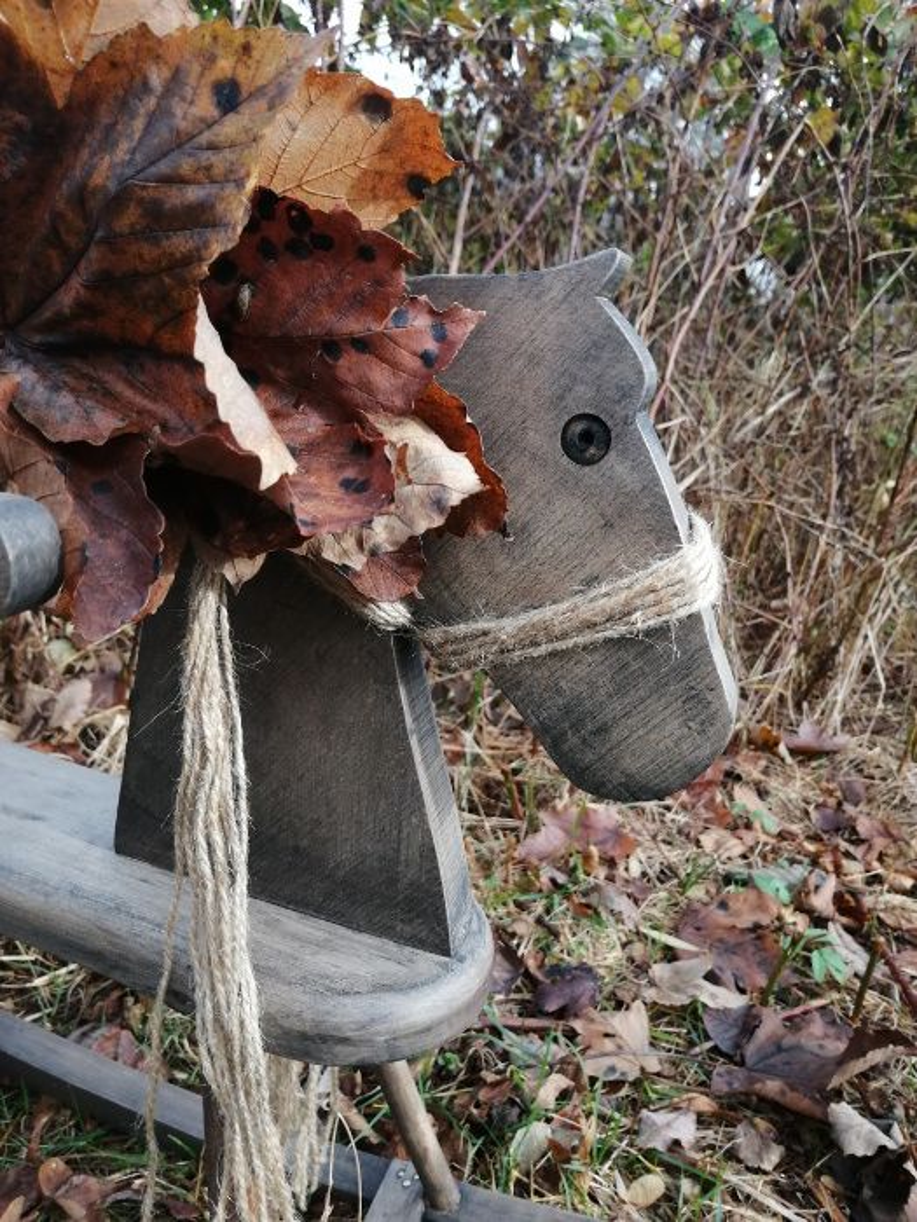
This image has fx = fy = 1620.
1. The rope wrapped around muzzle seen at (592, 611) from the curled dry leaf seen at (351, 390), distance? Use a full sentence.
Between the rope wrapped around muzzle seen at (592, 611) and the curled dry leaf seen at (351, 390), the distance is 14 cm.
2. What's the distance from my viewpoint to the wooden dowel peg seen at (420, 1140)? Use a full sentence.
The photo places the wooden dowel peg seen at (420, 1140) at a depth of 92 cm.
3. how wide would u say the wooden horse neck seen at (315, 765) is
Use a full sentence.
To fit around the wooden horse neck seen at (315, 765), the fingers should spread 15 cm.
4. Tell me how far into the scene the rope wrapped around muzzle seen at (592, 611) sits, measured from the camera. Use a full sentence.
The rope wrapped around muzzle seen at (592, 611) is at a depth of 70 cm.
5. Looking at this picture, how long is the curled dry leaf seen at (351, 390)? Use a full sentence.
Judging from the image, the curled dry leaf seen at (351, 390) is about 18 cm long.
